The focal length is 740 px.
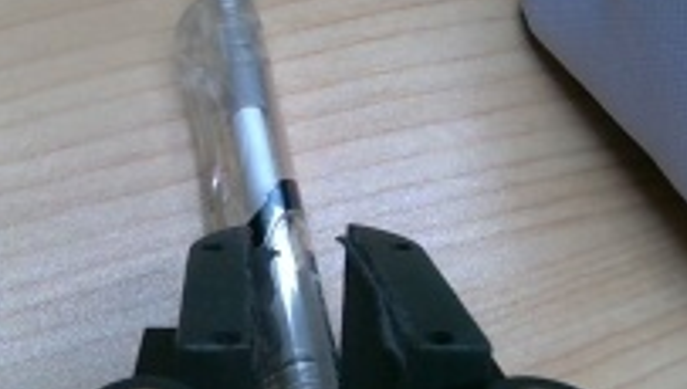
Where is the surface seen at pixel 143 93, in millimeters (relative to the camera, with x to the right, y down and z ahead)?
(-37, -19, 133)

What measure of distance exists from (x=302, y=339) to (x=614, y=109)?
0.084m

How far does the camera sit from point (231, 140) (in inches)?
4.31

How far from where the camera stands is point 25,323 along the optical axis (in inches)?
4.13

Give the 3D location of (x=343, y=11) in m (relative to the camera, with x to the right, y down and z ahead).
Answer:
(-0.001, -0.037, 0.156)

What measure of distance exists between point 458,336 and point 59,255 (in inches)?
2.67

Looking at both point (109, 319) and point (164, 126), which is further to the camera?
point (164, 126)

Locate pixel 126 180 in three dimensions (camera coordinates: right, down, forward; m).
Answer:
(-0.037, -0.002, 0.122)

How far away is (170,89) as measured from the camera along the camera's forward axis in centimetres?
13.4

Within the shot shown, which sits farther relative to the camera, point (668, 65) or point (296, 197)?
point (668, 65)

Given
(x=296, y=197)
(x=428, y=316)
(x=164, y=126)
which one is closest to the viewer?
(x=428, y=316)

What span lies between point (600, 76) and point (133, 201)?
9.0cm

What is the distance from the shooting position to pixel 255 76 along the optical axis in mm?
116

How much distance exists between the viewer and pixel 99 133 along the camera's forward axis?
126 millimetres

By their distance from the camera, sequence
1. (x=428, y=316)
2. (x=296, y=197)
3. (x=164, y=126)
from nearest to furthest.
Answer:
(x=428, y=316), (x=296, y=197), (x=164, y=126)

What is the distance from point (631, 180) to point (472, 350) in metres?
0.089

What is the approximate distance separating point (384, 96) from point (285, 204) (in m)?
0.052

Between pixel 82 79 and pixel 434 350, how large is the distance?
8.9 centimetres

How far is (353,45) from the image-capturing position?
0.497 ft

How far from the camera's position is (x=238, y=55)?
0.393 ft

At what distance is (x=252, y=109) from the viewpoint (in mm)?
110

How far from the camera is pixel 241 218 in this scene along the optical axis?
3.96 inches

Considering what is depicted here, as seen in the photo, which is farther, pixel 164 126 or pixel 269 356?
pixel 164 126
